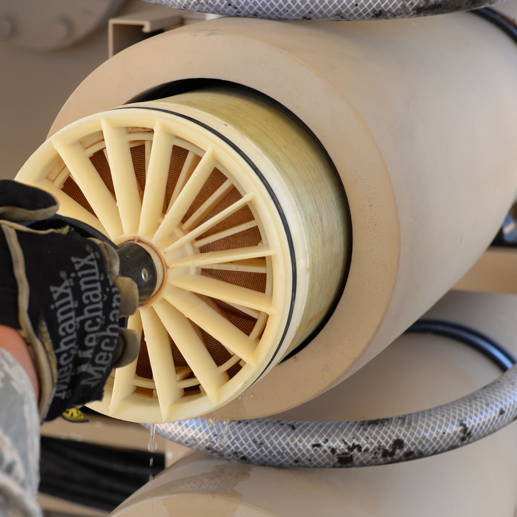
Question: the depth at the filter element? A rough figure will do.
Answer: 774mm.

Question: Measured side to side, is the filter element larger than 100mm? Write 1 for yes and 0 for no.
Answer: 1

